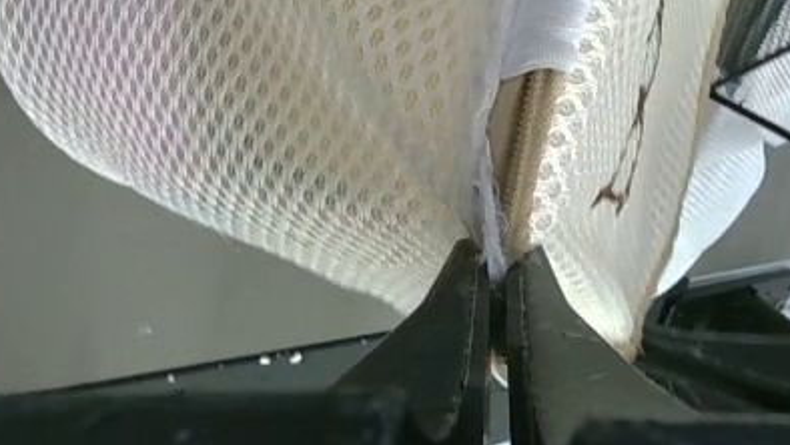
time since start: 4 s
**Question:** Fingertips: closer than 1 cm to the spot at pixel (530, 121)? Return a boolean.
**Answer:** false

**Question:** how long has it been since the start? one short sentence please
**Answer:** it's been 4 seconds since the start.

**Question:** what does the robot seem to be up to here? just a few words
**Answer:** handling some mesh fabric

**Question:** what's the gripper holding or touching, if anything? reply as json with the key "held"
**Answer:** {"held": "pale mesh fabric"}

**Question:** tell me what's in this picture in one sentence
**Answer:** a dark two-fingered gripper is at the edge of some pale mesh fabric with a tan strip and a dark thread on it, over a grey surface.

